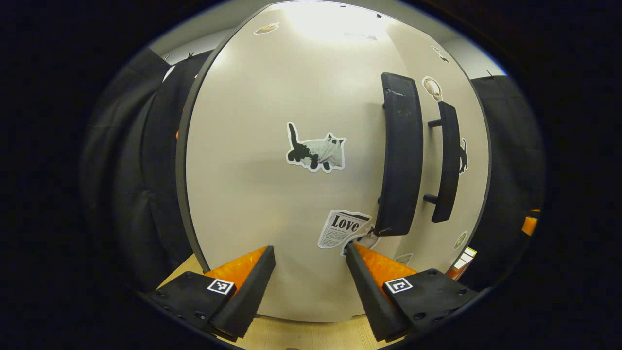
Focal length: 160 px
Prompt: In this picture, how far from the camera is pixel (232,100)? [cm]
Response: 13.8 centimeters

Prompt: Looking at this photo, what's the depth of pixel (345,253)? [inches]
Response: 5.9 inches

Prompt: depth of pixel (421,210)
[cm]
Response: 14.1 centimeters

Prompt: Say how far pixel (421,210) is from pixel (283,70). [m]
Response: 0.235 meters

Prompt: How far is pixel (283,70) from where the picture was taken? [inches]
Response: 5.2 inches

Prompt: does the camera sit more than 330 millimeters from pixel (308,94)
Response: no

